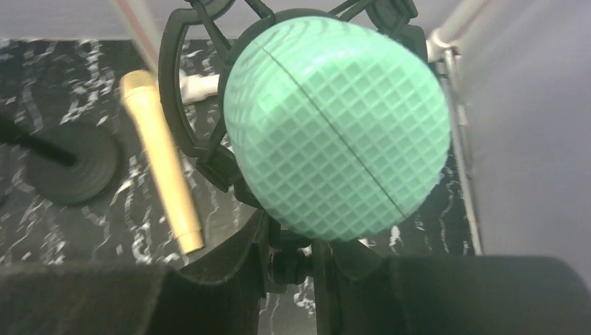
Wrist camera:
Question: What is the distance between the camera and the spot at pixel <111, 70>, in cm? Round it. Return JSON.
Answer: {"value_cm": 43}

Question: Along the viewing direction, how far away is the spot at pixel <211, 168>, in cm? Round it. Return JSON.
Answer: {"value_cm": 13}

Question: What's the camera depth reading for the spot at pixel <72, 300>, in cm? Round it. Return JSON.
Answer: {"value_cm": 3}

